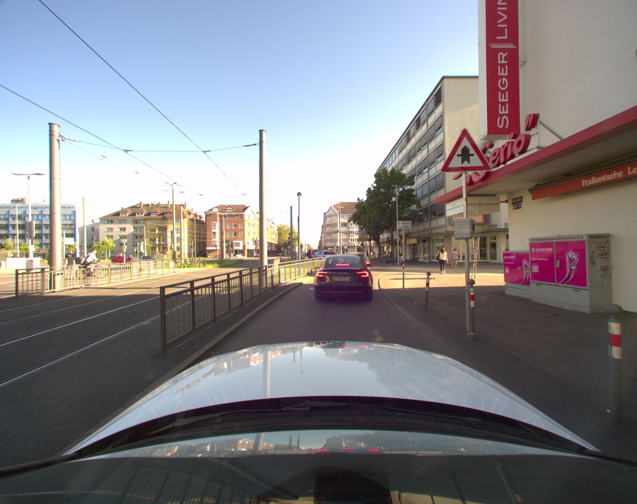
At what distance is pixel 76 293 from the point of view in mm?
8811

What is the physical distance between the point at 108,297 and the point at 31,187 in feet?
79.6

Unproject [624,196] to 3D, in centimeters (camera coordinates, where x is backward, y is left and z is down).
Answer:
(-494, -624, -111)

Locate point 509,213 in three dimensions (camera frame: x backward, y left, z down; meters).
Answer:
(-7.88, -6.17, -1.21)

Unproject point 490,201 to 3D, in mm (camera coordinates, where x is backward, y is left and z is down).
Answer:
(-8111, -5687, -1648)

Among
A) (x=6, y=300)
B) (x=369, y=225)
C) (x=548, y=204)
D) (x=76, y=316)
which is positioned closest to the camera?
(x=76, y=316)

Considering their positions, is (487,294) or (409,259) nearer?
(487,294)

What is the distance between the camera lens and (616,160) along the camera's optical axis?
4904mm

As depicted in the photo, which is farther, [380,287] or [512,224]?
[380,287]

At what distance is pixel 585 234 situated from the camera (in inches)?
207

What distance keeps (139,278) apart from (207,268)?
28.7 feet

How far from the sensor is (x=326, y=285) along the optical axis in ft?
23.0

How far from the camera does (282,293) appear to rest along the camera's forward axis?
27.1 feet

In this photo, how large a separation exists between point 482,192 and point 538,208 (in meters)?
1.57

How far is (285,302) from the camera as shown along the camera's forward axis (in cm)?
738

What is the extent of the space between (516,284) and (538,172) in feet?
10.8

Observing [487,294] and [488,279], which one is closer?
[487,294]

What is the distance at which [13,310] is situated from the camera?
6398 millimetres

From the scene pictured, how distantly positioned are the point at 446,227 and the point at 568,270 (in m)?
21.4

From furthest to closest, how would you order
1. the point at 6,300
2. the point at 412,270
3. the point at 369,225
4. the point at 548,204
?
the point at 369,225 → the point at 412,270 → the point at 6,300 → the point at 548,204

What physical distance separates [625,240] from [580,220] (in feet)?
3.29

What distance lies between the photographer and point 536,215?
22.8 feet

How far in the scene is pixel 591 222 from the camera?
219 inches
